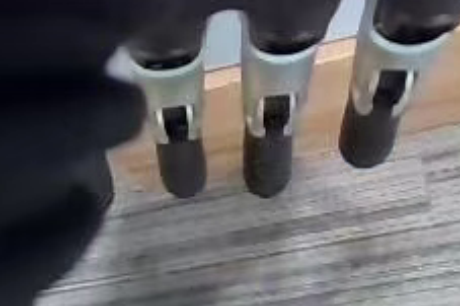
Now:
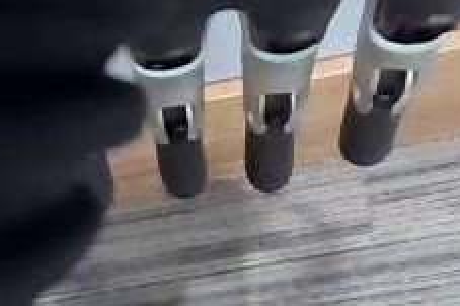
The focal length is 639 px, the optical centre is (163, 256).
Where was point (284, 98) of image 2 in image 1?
on the gripper
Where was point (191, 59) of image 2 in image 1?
on the gripper
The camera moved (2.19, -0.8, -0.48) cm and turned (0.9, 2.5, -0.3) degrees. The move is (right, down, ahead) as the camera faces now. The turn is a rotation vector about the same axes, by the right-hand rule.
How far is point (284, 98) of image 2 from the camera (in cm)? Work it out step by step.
Match in image 1: it moves with the camera, so can't triangulate
Depth by eye ≈ 18.0 cm
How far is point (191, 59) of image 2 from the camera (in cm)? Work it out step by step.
Match in image 1: it moves with the camera, so can't triangulate
Depth by eye ≈ 16.1 cm
